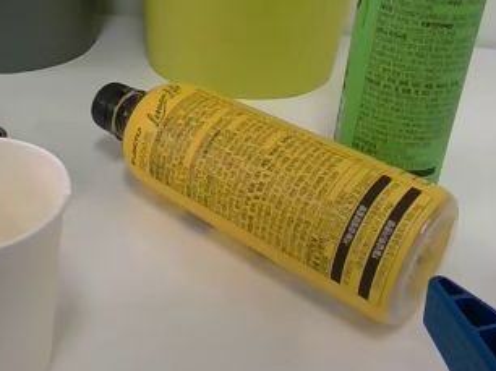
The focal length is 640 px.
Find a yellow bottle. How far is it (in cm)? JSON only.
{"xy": [372, 237], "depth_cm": 25.4}
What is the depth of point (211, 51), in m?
0.47
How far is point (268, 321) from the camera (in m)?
0.28
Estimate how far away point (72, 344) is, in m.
0.26
